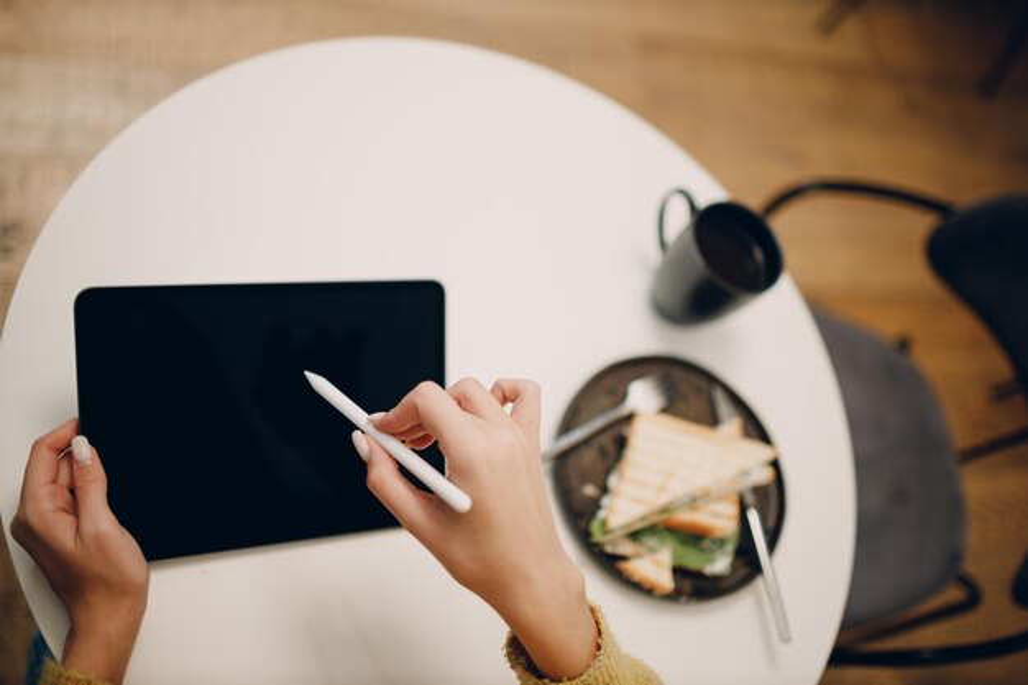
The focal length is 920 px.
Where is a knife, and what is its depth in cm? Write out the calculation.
Pixel: (754, 524)
Endpoints: (715, 383), (787, 643)
Size in the image = sqrt((787 - 715)^2 + (643 - 383)^2) = 270 px
Actual size: about 20.9 cm
Depth = focal length * actual size / size in the image = 920 * 20.9 / 270 = 71.2 cm
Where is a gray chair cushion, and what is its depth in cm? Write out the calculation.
Pixel: (897, 477)
Endpoints: (871, 335), (913, 605)
Size in the image = sqrt((913 - 871)^2 + (605 - 335)^2) = 273 px
Actual size: about 27.5 cm
Depth = focal length * actual size / size in the image = 920 * 27.5 / 273 = 92.7 cm
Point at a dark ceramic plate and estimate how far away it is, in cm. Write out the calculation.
Pixel: (610, 445)
Endpoints: (587, 383), (751, 580)
Size in the image = sqrt((751 - 587)^2 + (580 - 383)^2) = 256 px
Actual size: about 19.2 cm
Depth = focal length * actual size / size in the image = 920 * 19.2 / 256 = 69.0 cm
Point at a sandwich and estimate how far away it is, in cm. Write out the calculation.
Pixel: (672, 480)
Endpoints: (626, 575), (736, 419)
Size in the image = sqrt((736 - 626)^2 + (575 - 419)^2) = 191 px
Actual size: about 14.1 cm
Depth = focal length * actual size / size in the image = 920 * 14.1 / 191 = 67.9 cm
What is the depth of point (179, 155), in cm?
66.4
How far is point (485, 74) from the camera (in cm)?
74.5
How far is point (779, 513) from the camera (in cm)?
70.6
